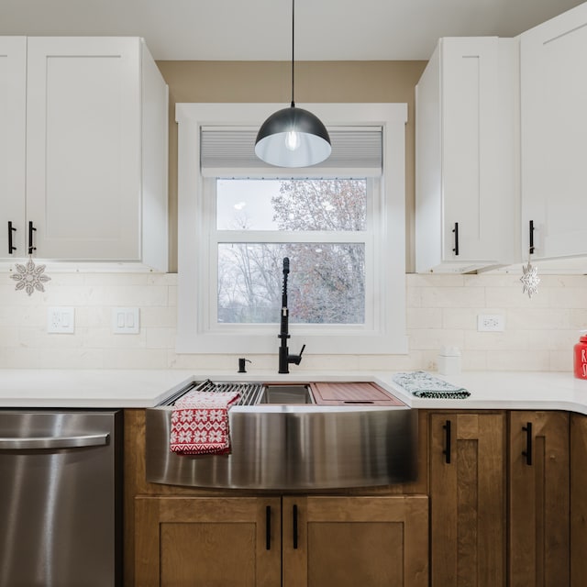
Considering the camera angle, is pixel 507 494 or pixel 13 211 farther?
pixel 13 211

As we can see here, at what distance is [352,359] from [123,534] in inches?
49.6

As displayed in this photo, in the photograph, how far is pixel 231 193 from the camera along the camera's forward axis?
7.45ft

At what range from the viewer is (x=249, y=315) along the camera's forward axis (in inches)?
88.7

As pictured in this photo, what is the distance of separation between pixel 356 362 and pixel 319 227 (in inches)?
30.0

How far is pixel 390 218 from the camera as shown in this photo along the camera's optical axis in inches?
84.8

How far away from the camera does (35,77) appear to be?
1773 mm

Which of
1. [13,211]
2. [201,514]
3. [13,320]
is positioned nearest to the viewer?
[201,514]

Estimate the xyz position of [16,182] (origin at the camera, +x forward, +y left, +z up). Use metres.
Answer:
(1.77, 1.20, 0.48)

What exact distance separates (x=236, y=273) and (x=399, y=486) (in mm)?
1322

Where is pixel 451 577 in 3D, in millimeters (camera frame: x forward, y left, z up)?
(1463, -566, -1016)

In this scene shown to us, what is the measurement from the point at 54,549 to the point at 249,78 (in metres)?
2.25

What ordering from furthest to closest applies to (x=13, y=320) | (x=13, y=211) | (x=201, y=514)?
(x=13, y=320), (x=13, y=211), (x=201, y=514)

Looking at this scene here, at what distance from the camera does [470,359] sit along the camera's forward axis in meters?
2.12

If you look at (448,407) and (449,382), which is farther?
(449,382)

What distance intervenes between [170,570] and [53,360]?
48.8 inches

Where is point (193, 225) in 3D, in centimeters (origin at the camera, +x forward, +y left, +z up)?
(215, 52, 36)

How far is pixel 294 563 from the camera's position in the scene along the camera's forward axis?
4.75 ft

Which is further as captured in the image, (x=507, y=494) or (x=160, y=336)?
(x=160, y=336)

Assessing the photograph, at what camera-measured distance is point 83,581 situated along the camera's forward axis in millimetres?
1410

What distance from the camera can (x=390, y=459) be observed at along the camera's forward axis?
4.75 ft

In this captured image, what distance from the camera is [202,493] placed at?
1.46m

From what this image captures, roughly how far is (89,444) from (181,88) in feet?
5.88
